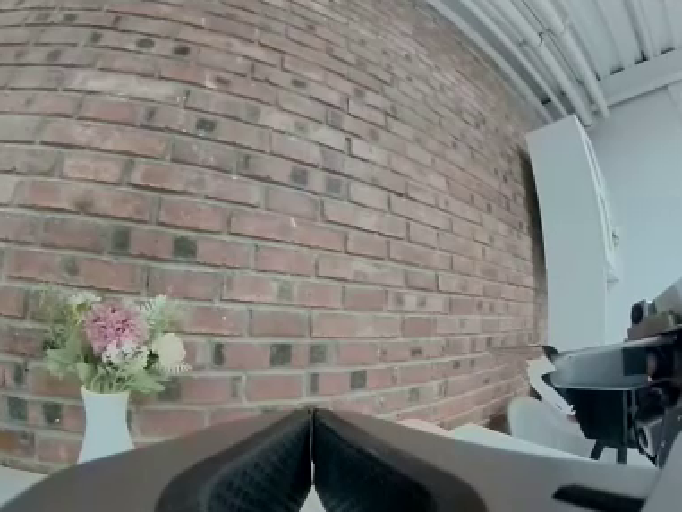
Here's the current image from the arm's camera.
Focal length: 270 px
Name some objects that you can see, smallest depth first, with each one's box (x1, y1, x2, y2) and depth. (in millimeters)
- flower bouquet: [45, 292, 190, 464], 238 mm
- white vase: [77, 388, 134, 464], 257 mm

